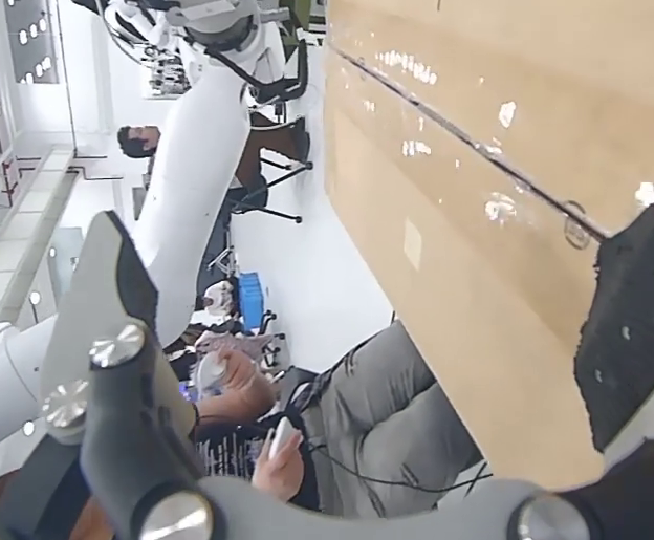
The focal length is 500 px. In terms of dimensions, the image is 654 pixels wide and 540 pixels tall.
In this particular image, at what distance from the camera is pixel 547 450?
16.3cm

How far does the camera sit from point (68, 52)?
573.3cm

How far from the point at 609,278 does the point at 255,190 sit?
3.702 meters

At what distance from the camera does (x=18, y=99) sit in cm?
605.3

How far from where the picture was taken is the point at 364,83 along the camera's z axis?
247 mm

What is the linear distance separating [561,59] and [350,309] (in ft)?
8.903

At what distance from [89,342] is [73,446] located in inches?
0.66

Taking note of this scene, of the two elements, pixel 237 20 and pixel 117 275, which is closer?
pixel 117 275

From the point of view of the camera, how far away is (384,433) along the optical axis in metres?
1.041

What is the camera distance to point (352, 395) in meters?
1.099

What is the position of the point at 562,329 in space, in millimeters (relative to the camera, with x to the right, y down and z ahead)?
(64, 18, 136)

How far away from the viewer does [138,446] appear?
75mm

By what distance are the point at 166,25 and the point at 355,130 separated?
0.713 feet

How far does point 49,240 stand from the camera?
5.999 m

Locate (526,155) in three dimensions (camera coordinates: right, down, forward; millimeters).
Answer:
(55, -31, 134)

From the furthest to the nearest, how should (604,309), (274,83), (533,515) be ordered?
(274,83)
(604,309)
(533,515)

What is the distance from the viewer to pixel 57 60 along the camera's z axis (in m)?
5.915

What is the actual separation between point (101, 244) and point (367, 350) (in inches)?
40.29

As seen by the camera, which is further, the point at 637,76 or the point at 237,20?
the point at 237,20

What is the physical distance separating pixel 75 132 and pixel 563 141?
22.848ft

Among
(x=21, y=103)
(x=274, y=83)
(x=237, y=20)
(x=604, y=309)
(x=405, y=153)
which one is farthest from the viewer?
(x=21, y=103)

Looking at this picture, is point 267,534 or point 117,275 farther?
point 117,275

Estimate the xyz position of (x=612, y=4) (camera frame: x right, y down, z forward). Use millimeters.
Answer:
(61, -57, 95)
